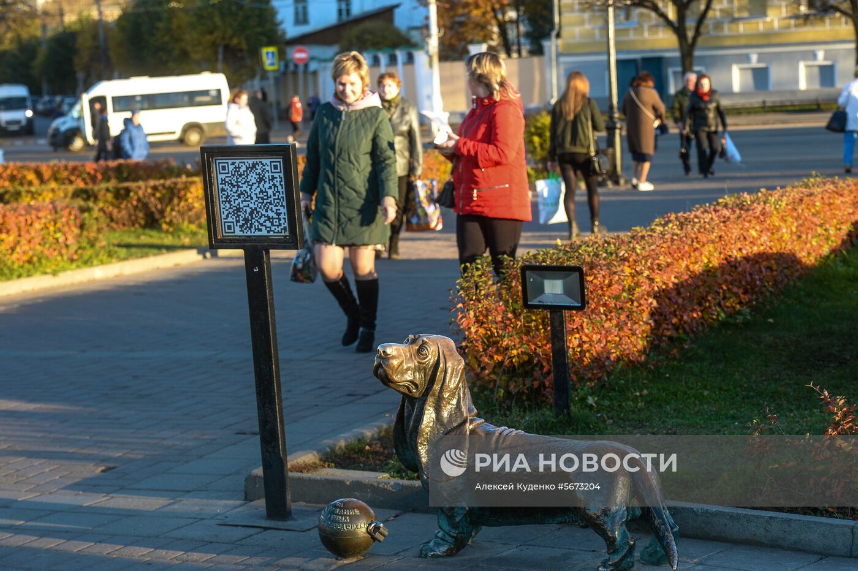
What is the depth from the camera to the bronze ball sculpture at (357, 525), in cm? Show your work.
Edges: (328, 503), (366, 552)
Physical span across the view ≈ 23.1 cm
Span in pixels = √((366 - 328)² + (552 - 503)²) = 62 px
Focal length ≈ 1110 px
Distance from the camera = focal length · physical span / span in pixels = 1110 · 23.1 / 62 = 413.6 cm
